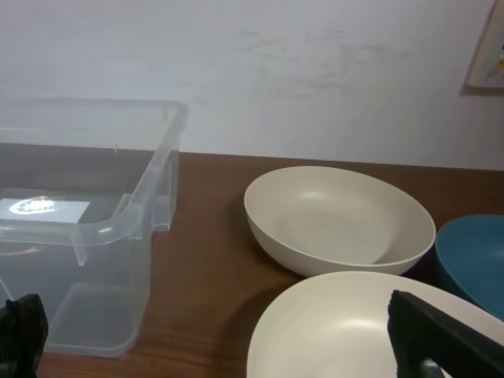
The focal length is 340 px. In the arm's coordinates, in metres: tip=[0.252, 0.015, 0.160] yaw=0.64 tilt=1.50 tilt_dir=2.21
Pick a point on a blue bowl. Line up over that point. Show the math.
Blue bowl: at (490, 246)
Going straight down, the gripper lands: below the picture
Gap right in the picture: about 0.306 m
Gap up in the picture: about 0.227 m
Picture right, in the arm's axes = (cos(yaw), sin(yaw)) = (cos(0.64), sin(0.64)) = (0.802, 0.597)
Picture up, in the arm's axes = (-sin(yaw), cos(yaw)) = (-0.597, 0.802)
Move = gap right * picture right + gap up * picture up = 0.306 * (0.802, 0.597) + 0.227 * (-0.597, 0.802) = (0.110, 0.365) m
Goal = tip + move = (0.252, 0.015) + (0.110, 0.365) = (0.362, 0.380) m
Length of the move = sqrt(0.110^2 + 0.365^2) = 0.381 m
Lined up before the move (within 0.02 m)? 0.381 >= 0.02, so no
